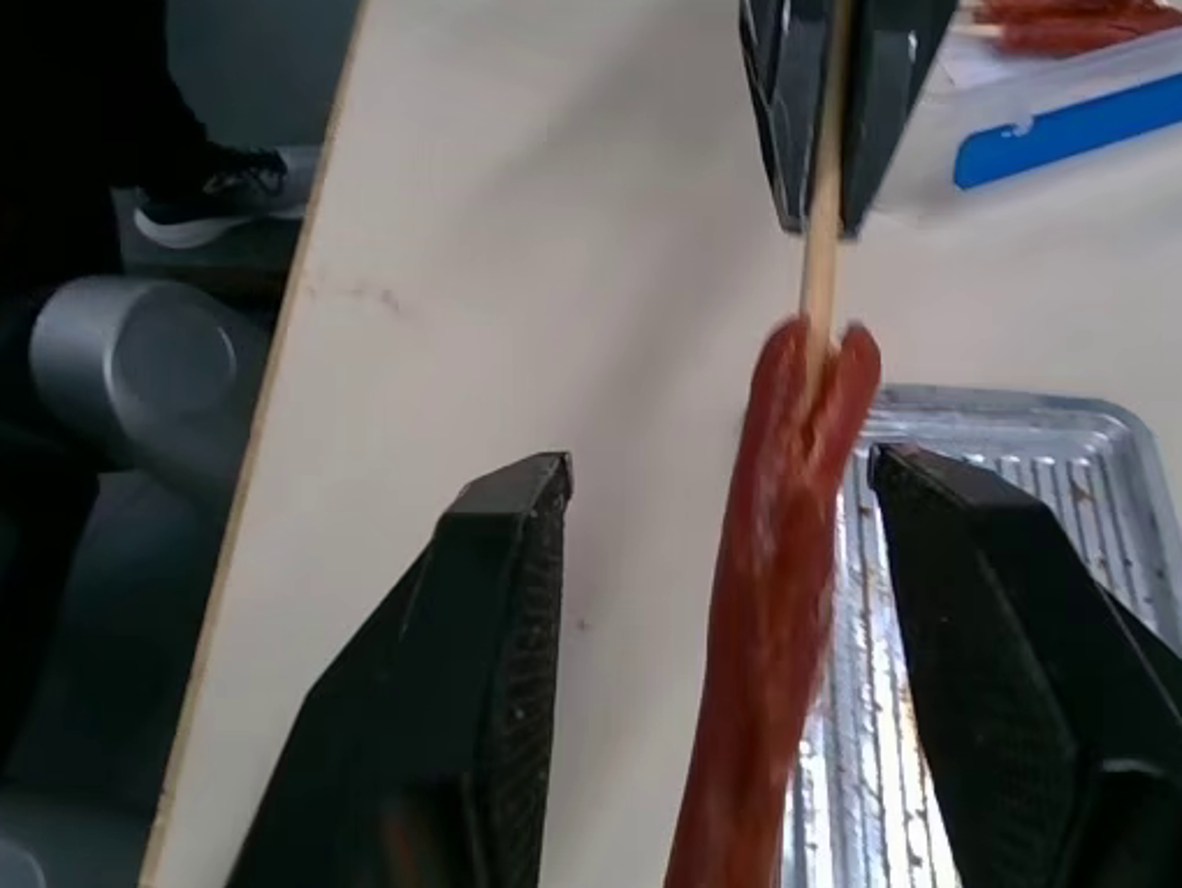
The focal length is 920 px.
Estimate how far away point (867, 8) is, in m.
0.13
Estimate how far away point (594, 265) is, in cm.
32.0
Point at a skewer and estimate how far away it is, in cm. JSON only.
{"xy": [821, 237], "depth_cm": 12.7}
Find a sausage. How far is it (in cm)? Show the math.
Location: (775, 562)
Opposite edges: (707, 632), (825, 654)
Size in pixels = √((825 − 707)² + (654 − 632)²) = 120 px
Physical size ≈ 1.4 cm
Depth = focal length × physical size ÷ size in pixels = 920 × 1.4 ÷ 120 = 10.7 cm
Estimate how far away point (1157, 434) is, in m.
0.31
